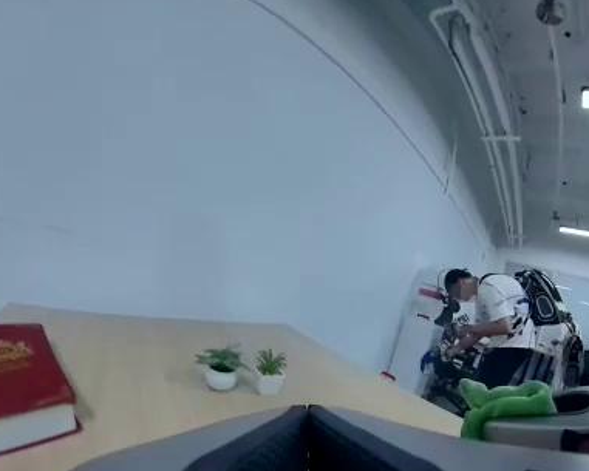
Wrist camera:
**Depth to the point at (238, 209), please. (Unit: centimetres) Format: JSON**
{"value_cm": 89.9}

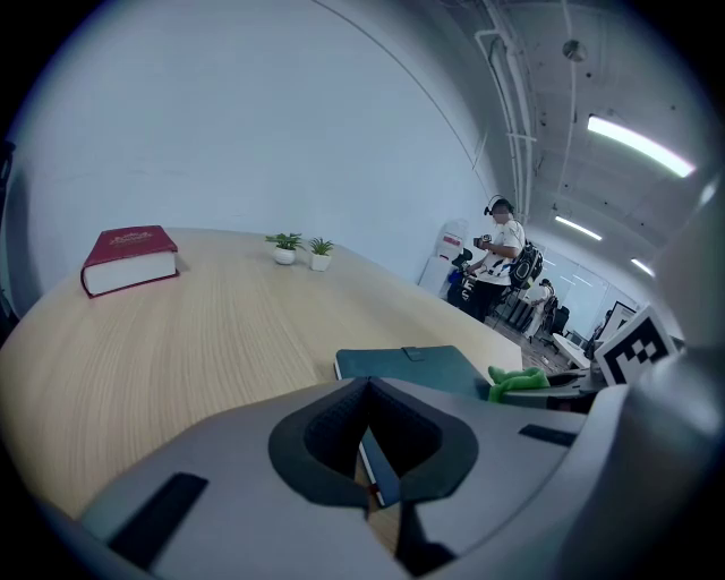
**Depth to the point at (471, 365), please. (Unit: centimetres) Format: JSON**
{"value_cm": 23.0}

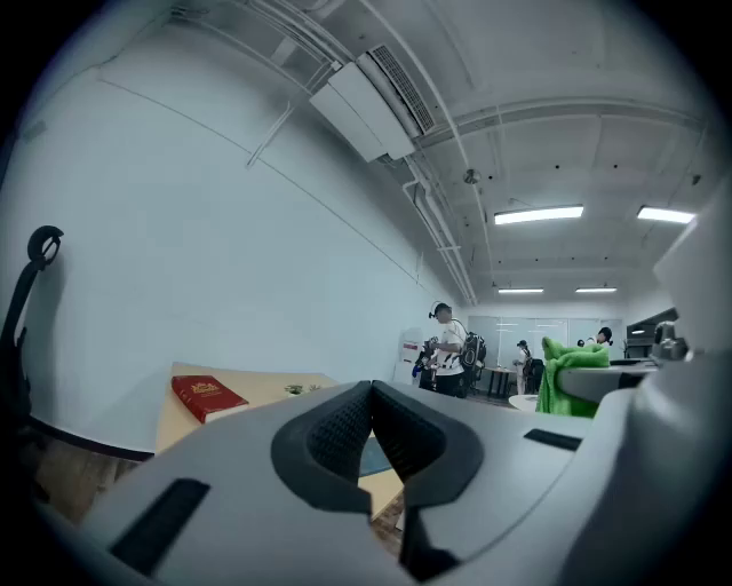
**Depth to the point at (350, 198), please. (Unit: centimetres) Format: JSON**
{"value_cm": 170.0}

